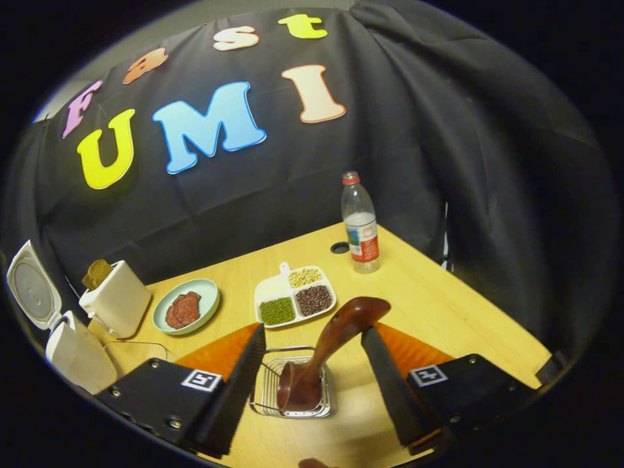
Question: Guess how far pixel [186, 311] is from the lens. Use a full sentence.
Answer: The estimated depth of pixel [186, 311] from the camera is 15.7 inches.

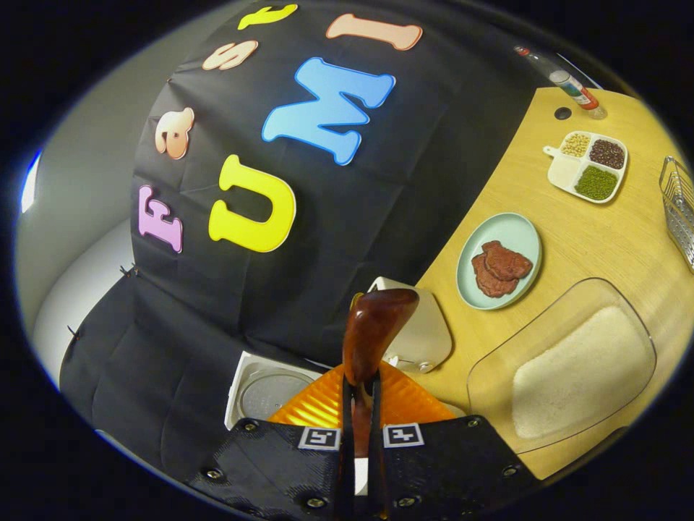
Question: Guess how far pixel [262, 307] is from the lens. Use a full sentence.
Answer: The estimated depth of pixel [262, 307] from the camera is 34.6 inches.

